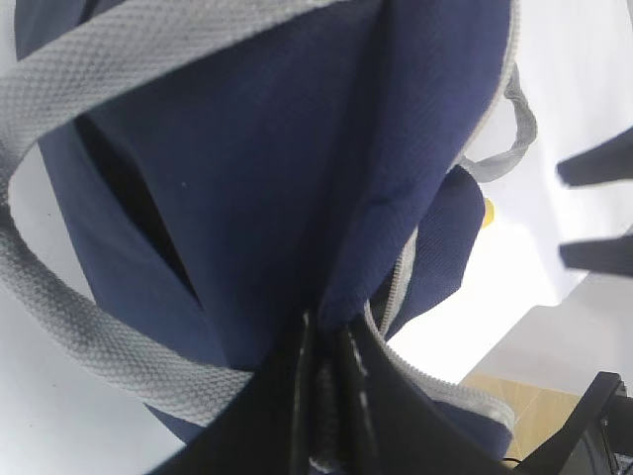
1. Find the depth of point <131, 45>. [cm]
Its depth is about 9.8 cm.
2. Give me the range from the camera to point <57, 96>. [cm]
I'd say 9.9 cm.
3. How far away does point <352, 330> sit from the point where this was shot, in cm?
Roughly 10.6 cm.
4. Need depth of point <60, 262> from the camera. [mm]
Close to 233 mm.
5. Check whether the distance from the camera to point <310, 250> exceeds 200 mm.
No.
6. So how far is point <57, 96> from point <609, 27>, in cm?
Looks like 75.8 cm.
